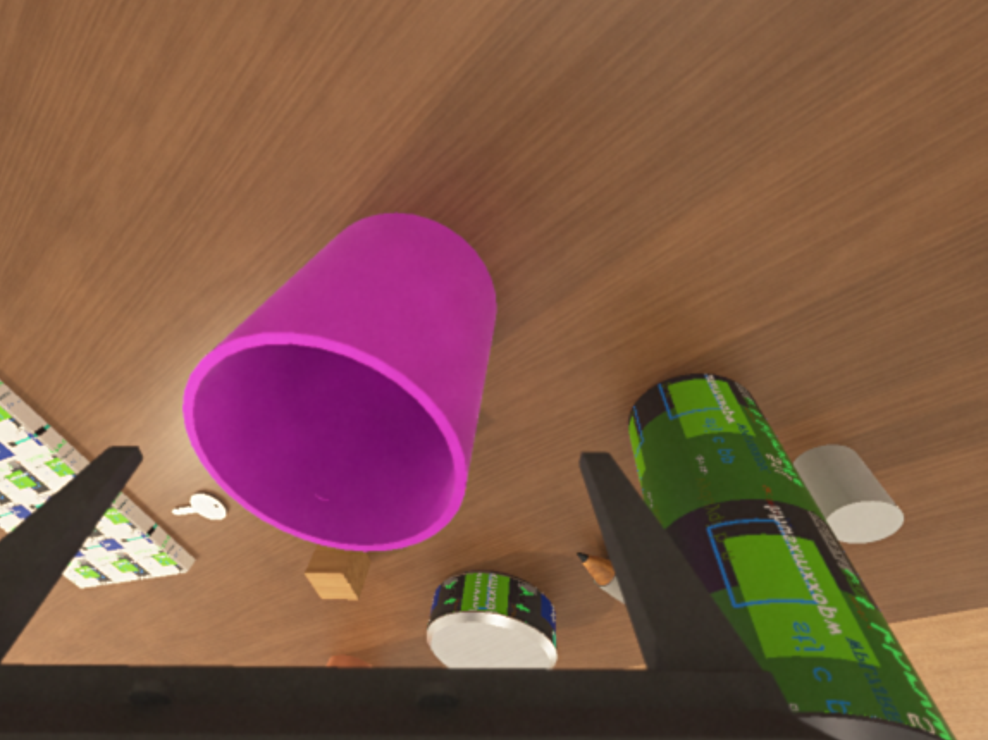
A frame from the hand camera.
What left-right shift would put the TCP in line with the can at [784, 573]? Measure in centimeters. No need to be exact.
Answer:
11 right
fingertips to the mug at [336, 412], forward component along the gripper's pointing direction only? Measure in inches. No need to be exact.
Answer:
3
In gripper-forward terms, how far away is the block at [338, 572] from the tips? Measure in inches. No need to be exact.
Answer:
4
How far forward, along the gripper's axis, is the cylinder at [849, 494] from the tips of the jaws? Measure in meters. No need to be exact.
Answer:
0.05
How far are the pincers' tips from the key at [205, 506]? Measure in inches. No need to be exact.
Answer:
11
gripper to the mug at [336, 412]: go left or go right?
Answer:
left
